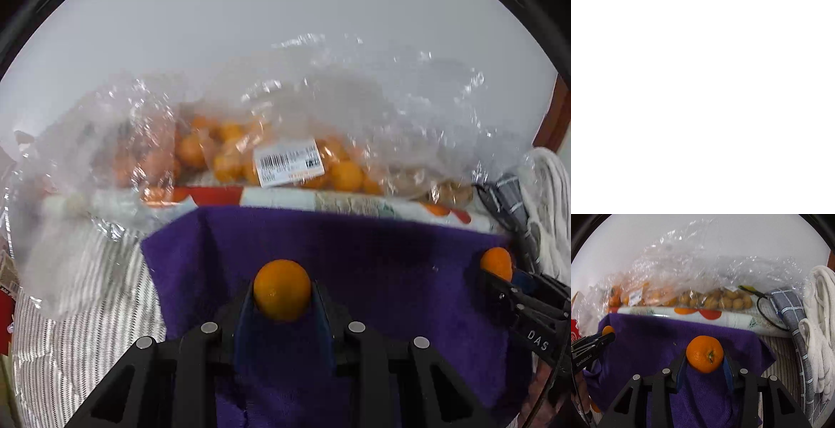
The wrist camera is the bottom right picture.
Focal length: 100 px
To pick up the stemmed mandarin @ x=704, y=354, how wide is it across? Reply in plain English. I'd say 4.0 cm.
